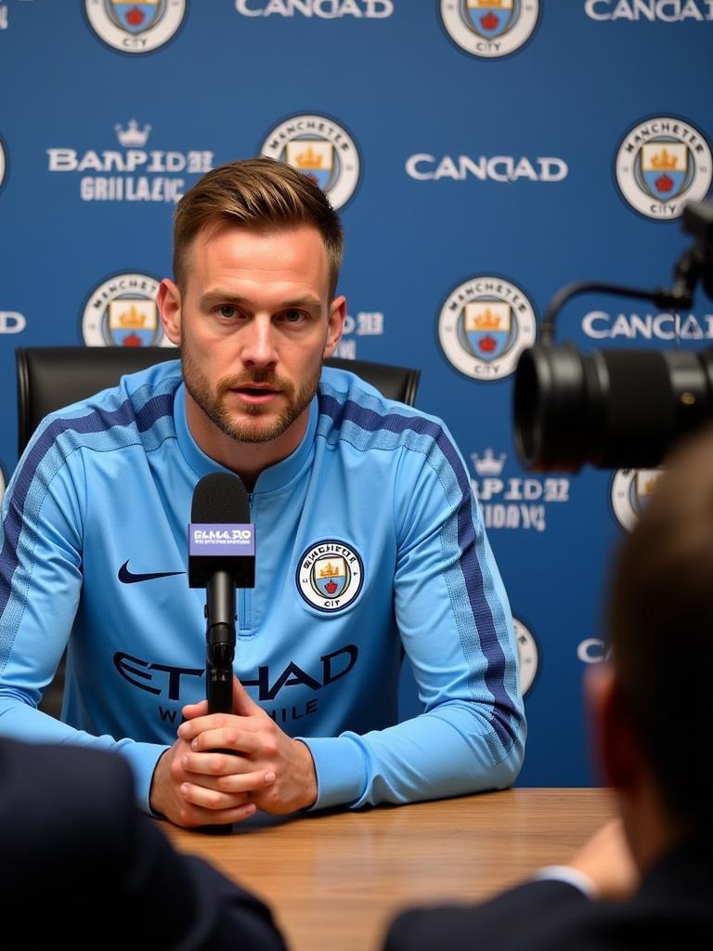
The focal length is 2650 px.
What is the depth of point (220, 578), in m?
2.714
